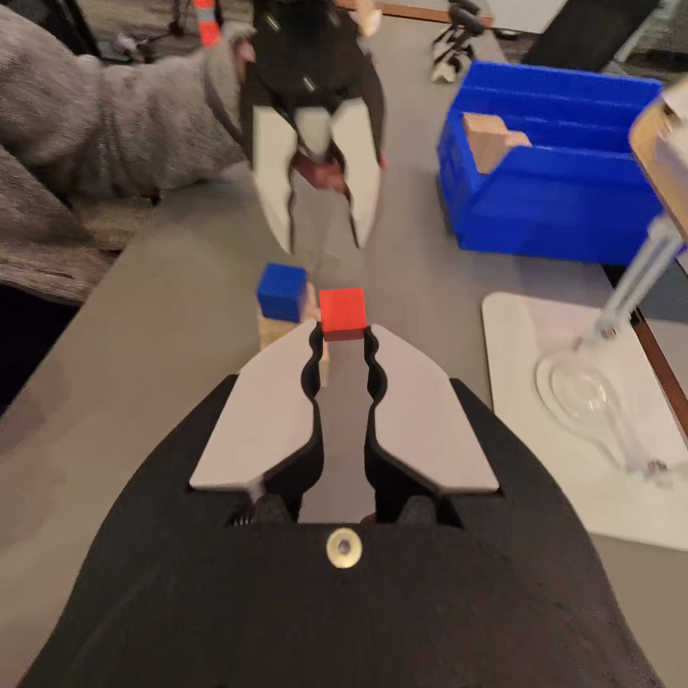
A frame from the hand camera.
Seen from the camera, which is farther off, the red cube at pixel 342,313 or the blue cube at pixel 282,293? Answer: blue cube
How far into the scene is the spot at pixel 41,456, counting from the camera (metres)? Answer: 0.218
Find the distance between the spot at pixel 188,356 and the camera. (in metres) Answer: 0.270
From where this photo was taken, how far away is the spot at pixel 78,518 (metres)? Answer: 0.201
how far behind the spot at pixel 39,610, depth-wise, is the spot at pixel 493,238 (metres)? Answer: 0.179
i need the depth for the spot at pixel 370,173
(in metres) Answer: 0.208
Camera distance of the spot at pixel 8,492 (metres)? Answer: 0.205
